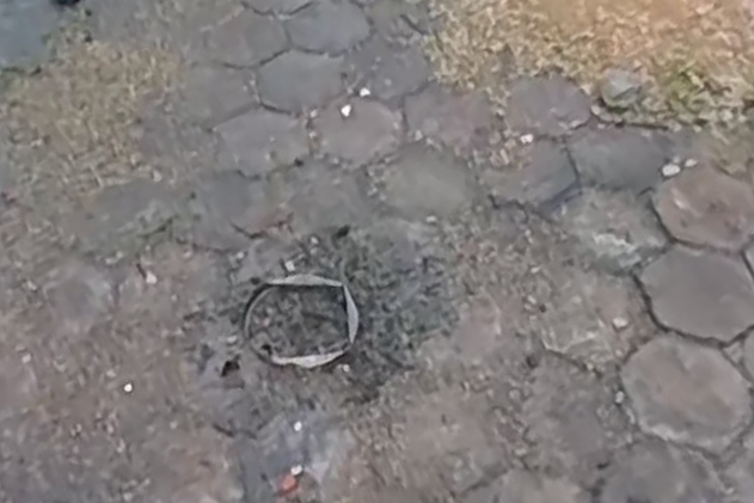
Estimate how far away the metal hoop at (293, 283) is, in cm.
178.6
